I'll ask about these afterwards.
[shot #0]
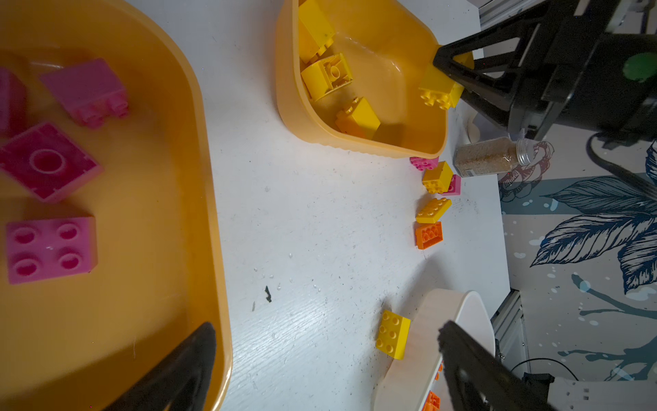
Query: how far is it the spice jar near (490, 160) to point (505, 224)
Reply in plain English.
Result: Point (505, 224) lies at a distance from the spice jar near (490, 160) of about 36.5 cm.
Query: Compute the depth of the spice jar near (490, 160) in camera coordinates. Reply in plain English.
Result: From where the picture was taken, the spice jar near (490, 160) is about 42.2 cm away.
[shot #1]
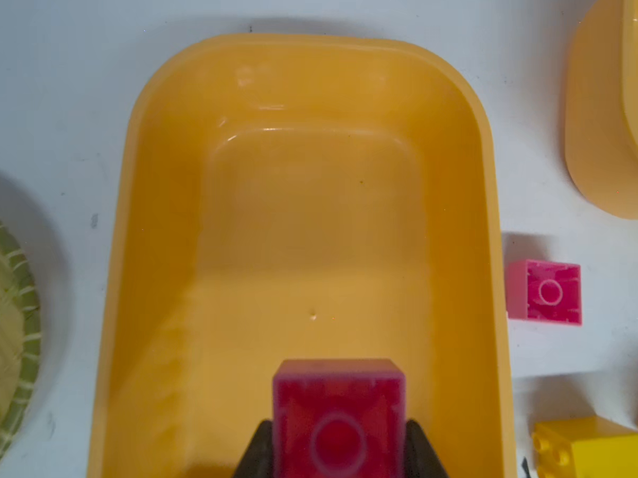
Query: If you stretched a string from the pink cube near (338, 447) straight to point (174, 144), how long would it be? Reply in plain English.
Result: As the crow flies, the pink cube near (338, 447) to point (174, 144) is 16.1 cm.
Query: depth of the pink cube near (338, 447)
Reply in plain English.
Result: The z-distance from the camera to the pink cube near (338, 447) is 8.2 cm.
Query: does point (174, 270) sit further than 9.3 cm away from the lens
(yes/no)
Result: yes
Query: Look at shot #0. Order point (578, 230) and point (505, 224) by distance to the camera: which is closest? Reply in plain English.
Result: Comparing point (578, 230) with point (505, 224), the nearer to the camera is point (578, 230).
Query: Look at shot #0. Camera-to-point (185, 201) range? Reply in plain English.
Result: Point (185, 201) lies at roughly 18.2 cm from the camera.
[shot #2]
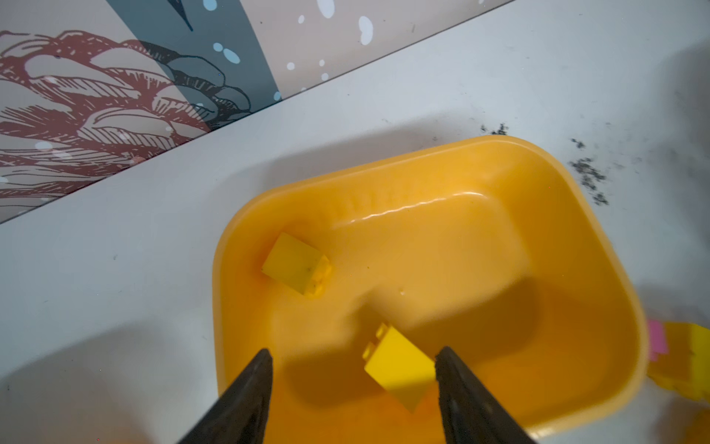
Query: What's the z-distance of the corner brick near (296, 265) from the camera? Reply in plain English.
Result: The range from the camera to the corner brick near (296, 265) is 18.7 cm.
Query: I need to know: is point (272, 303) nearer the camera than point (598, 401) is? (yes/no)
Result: no
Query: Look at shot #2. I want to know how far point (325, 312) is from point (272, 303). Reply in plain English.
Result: The direct distance between point (325, 312) and point (272, 303) works out to 4.4 cm.
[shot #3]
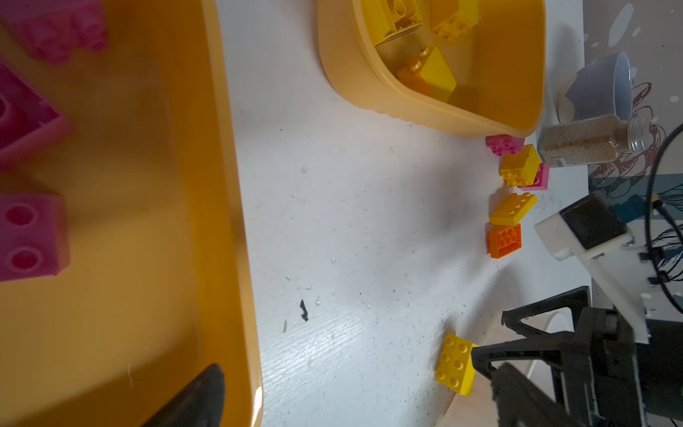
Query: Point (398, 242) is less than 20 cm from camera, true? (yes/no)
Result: no
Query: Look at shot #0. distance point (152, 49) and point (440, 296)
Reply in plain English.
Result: The real-world distance between point (152, 49) and point (440, 296) is approximately 43.5 cm.
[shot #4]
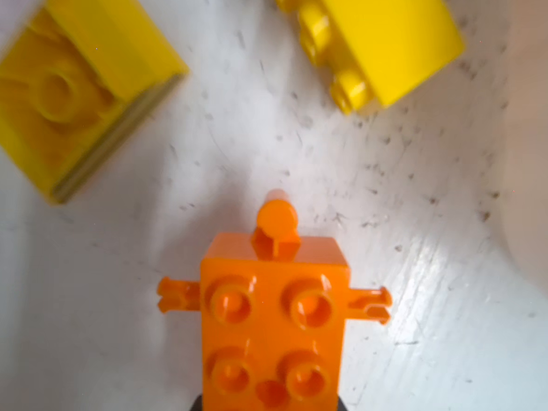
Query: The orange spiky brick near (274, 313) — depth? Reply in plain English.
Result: From where the picture was taken, the orange spiky brick near (274, 313) is about 6.6 cm away.
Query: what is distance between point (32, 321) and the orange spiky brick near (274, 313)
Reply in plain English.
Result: The orange spiky brick near (274, 313) lies at a distance from point (32, 321) of about 12.0 cm.
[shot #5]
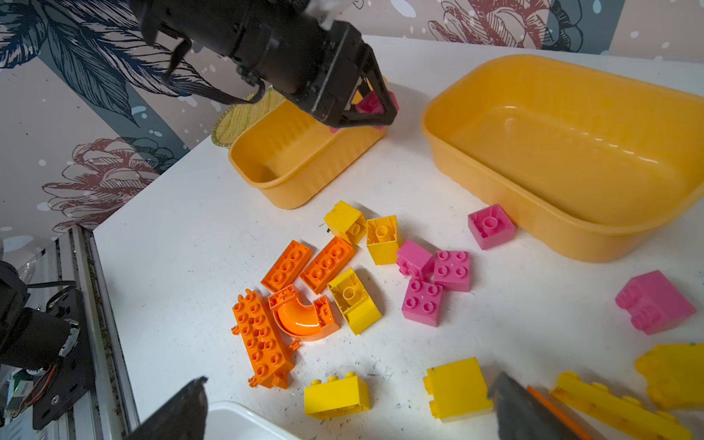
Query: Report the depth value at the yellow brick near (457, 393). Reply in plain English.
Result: Relative to the camera, the yellow brick near (457, 393) sits at a depth of 20.7 cm.
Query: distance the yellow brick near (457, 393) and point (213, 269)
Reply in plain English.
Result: The distance separating the yellow brick near (457, 393) and point (213, 269) is roughly 34.1 cm.
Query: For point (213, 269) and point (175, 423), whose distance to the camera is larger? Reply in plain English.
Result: Depth comparison of point (213, 269) and point (175, 423): the farther is point (213, 269).
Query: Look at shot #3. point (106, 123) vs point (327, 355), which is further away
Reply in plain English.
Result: Out of point (106, 123) and point (327, 355), the one further from the camera is point (327, 355).
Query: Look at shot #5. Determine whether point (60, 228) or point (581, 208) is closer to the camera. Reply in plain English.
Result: Of point (60, 228) and point (581, 208), the shallower in depth is point (581, 208).
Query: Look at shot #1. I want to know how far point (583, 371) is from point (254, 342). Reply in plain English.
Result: The Euclidean distance from point (583, 371) to point (254, 342) measures 19.5 cm.
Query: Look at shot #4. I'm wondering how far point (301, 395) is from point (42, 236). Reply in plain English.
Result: distance from point (42, 236) to point (301, 395) is roughly 11.2 cm
